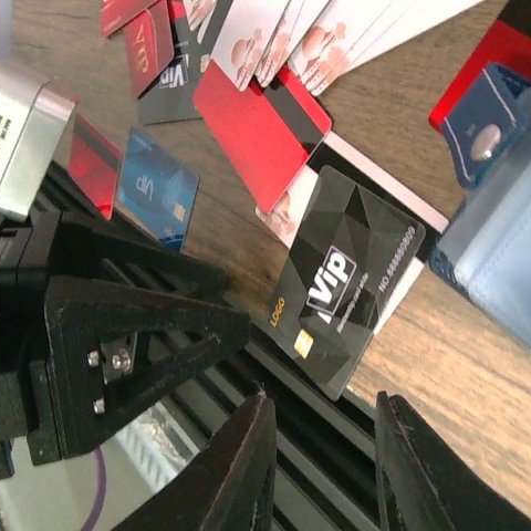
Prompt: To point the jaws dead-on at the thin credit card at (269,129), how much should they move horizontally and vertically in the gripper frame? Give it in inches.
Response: The gripper should go 1.0 inches left and 1.7 inches up.

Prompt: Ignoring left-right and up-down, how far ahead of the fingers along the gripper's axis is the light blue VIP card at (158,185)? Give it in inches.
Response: About 7.5 inches along the axis.

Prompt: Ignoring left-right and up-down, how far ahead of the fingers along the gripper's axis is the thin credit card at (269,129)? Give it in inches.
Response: About 5.1 inches along the axis.

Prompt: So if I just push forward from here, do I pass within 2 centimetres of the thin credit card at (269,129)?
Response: no

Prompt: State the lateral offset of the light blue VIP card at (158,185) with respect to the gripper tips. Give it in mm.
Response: I'd say 103 millimetres left.

